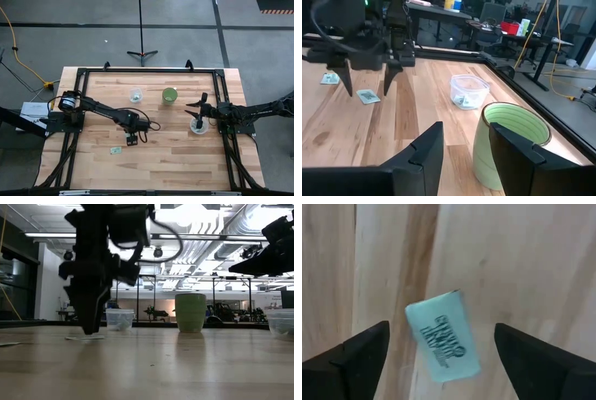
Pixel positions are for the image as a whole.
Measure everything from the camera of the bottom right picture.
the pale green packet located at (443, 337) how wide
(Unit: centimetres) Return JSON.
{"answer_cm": 4.1}
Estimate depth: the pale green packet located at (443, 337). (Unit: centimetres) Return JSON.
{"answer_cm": 13.6}
